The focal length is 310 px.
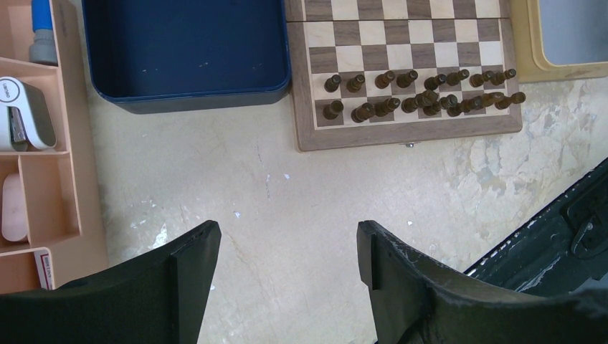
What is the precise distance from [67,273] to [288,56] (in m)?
0.277

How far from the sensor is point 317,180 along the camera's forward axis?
0.367m

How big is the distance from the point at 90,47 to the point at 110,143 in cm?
10.0

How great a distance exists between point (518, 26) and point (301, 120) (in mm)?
301

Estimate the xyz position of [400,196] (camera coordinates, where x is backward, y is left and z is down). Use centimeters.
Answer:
(-38.5, -11.5, 2.7)

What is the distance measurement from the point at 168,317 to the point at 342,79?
0.307m

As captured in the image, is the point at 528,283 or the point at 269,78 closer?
the point at 269,78

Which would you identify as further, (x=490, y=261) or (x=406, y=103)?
(x=490, y=261)

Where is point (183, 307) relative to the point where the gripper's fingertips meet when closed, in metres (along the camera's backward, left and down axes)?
(0.045, 0.034, 0.020)

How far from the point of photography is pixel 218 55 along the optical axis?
347mm

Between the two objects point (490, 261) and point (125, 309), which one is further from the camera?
point (490, 261)

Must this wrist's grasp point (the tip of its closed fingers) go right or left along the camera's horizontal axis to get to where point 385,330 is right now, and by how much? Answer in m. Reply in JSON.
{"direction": "right", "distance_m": 0.035}

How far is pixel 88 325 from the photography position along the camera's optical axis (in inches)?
2.30

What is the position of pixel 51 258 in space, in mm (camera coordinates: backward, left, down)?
(-239, 202, 65)

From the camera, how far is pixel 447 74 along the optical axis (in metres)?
0.370

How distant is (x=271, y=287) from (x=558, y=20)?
20.71 inches

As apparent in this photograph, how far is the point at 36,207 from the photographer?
10.59 inches

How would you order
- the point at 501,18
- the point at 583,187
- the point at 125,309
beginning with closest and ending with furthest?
the point at 125,309 < the point at 501,18 < the point at 583,187

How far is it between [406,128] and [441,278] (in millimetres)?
304

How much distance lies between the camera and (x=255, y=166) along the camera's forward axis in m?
0.355

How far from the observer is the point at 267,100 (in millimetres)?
341

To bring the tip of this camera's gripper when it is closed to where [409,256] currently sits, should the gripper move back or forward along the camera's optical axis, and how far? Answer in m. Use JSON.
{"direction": "back", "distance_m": 0.051}

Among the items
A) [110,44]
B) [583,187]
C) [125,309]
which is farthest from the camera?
[583,187]

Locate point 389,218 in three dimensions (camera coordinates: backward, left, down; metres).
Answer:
(-0.383, -0.101, 0.054)

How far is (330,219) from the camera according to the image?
37.0cm

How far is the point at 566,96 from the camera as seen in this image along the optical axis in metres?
0.430

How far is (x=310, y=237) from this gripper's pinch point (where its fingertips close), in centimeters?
22.2
